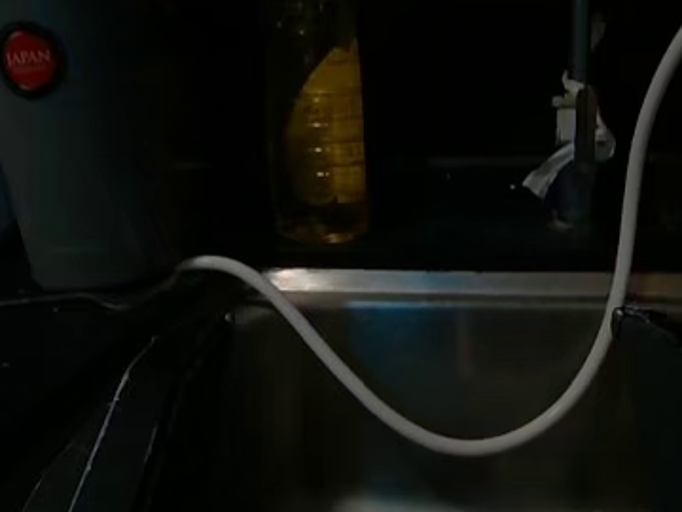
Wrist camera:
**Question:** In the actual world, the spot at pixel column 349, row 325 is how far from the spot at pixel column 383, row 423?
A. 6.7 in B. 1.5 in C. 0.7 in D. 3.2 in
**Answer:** D. 3.2 in

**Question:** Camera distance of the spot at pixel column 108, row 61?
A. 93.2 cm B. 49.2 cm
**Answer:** B. 49.2 cm

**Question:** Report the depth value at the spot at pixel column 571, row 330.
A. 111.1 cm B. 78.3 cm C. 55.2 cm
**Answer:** C. 55.2 cm

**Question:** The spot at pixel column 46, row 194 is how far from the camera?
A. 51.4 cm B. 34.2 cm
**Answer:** A. 51.4 cm

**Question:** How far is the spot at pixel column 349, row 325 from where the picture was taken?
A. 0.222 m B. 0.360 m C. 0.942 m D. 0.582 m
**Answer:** D. 0.582 m

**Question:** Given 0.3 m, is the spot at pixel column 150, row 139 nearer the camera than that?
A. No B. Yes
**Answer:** A. No

